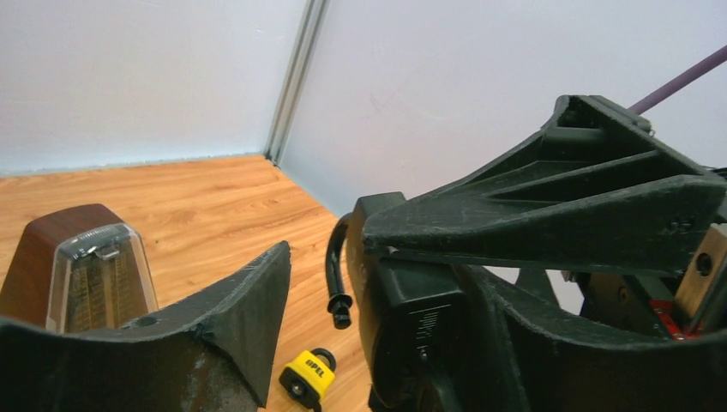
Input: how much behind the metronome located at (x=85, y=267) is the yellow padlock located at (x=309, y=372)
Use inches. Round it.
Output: 7 inches
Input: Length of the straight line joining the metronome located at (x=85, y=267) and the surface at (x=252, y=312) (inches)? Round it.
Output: 6 inches
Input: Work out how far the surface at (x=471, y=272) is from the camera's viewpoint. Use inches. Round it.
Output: 4 inches
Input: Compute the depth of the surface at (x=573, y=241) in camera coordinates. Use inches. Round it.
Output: 3 inches
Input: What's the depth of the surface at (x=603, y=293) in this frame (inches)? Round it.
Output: 5 inches
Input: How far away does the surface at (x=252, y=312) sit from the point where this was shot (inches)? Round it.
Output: 4 inches
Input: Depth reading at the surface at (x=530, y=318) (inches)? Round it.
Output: 3 inches
